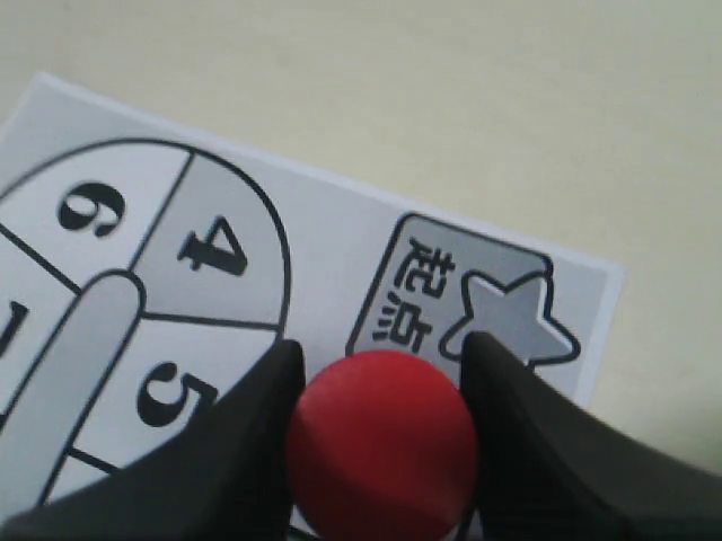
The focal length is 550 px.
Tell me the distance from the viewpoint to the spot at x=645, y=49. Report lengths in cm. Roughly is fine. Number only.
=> 19
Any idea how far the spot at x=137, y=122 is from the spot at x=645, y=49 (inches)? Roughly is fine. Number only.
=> 7
